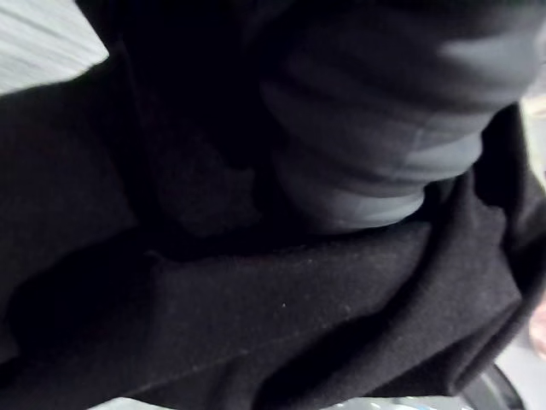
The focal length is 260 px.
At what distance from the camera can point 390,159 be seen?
0.166 ft

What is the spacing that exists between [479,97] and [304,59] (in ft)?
0.10

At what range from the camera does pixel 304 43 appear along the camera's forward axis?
0.05m

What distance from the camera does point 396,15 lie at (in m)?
0.05

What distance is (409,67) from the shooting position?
0.04 meters

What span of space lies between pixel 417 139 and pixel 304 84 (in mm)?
24

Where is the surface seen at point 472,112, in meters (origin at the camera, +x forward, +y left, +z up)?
(0.046, -0.034, 0.018)

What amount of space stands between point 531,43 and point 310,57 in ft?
0.11

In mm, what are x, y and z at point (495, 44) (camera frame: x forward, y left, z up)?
(39, -33, 26)

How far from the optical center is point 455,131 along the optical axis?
0.164 ft

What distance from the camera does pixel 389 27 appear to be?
4.2 centimetres

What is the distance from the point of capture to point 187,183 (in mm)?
66

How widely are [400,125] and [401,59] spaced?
0.43 inches

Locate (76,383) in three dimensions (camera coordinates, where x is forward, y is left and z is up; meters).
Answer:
(0.050, 0.039, -0.033)

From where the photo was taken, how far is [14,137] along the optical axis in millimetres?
63

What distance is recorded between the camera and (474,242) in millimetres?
64

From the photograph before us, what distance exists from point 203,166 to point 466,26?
0.06 meters
